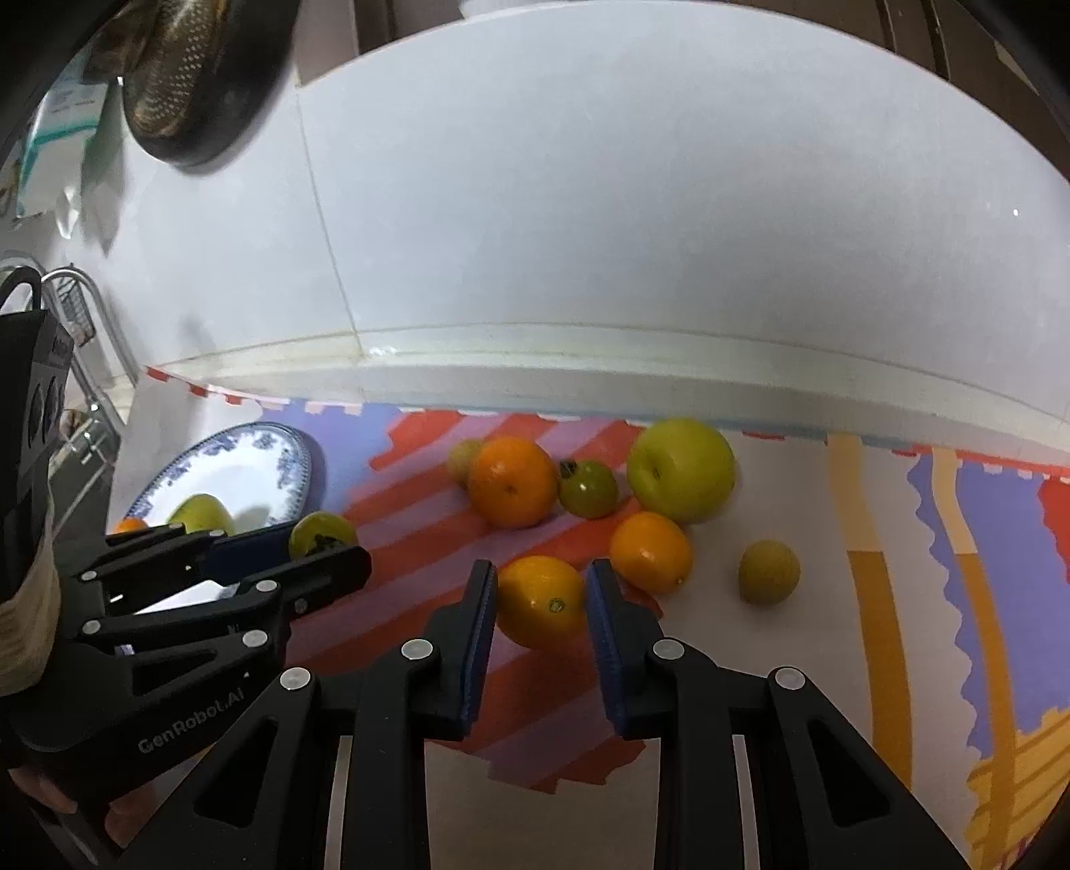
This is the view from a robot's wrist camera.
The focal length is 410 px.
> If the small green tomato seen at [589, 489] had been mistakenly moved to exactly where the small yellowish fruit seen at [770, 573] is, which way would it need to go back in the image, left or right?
left
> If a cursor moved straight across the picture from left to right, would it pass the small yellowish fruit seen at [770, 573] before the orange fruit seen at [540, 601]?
no
